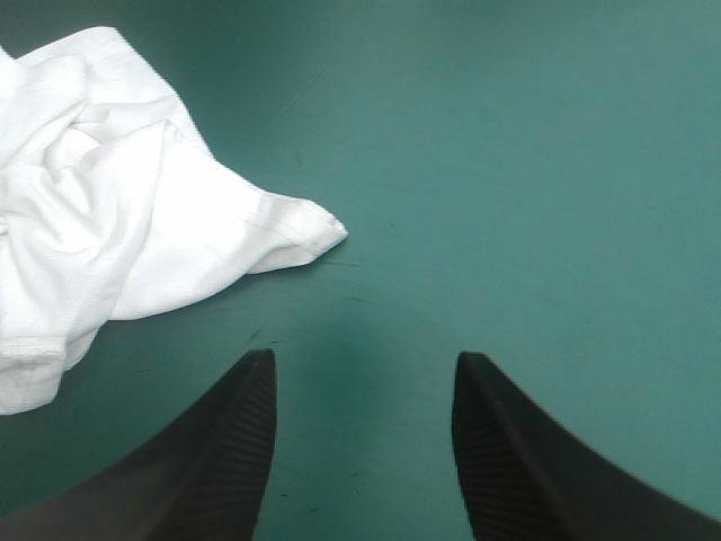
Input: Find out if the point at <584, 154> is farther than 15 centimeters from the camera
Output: yep
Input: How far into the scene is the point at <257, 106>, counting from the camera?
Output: 37.2 centimeters
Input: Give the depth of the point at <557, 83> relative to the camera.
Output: 38.6 centimeters
